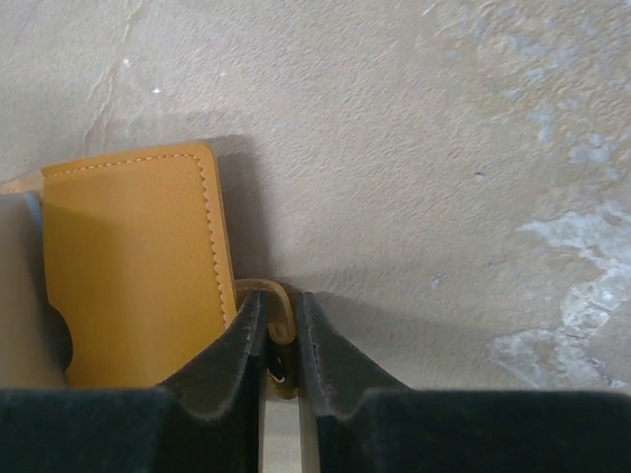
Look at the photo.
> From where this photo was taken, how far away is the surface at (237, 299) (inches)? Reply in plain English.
I'd say 5.5 inches.
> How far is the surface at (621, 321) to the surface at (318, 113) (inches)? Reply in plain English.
I get 3.9 inches.
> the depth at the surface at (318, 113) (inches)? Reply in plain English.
Roughly 5.3 inches.
